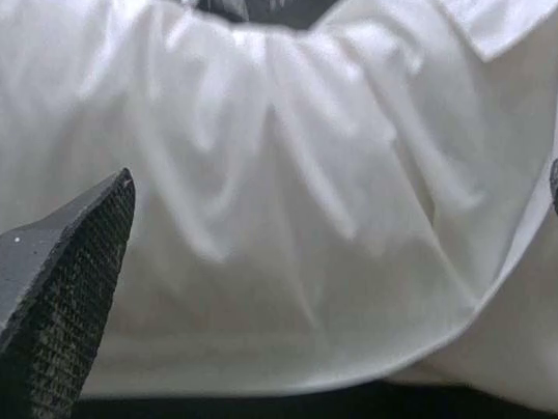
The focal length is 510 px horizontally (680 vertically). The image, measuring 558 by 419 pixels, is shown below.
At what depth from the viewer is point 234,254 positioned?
38.0 centimetres

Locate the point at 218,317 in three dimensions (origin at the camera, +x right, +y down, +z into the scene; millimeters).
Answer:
(-46, 62, 395)

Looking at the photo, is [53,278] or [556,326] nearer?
[53,278]

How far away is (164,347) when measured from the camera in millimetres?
405

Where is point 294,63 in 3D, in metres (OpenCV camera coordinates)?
(0.012, -0.088, 0.401)

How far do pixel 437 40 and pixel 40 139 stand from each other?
0.299 meters

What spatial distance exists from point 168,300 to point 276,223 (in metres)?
0.093

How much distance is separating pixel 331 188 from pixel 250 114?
0.074m

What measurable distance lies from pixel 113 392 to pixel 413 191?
266 mm

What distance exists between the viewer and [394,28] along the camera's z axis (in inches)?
15.85

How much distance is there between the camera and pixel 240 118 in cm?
37.6

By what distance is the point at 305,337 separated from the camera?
39.4 cm

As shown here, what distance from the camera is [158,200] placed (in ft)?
1.220

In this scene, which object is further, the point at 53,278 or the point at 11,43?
the point at 11,43

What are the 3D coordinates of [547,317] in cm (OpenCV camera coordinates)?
(24.9, 7.5, 46.1)

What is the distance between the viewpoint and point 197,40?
39.0 centimetres

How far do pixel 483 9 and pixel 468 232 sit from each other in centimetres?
13.2

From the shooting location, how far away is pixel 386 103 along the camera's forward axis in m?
0.388

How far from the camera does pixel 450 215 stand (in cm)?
36.8

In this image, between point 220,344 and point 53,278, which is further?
point 220,344

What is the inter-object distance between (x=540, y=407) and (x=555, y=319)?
0.065 m
